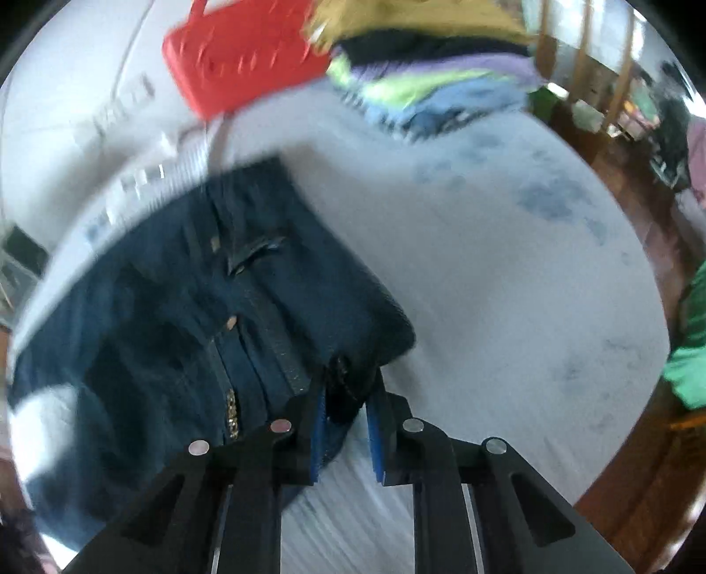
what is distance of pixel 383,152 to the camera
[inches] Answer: Pixel 383,152 sits about 10.4 in away.
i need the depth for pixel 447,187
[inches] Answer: Roughly 9.1 in.
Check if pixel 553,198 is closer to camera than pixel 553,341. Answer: no
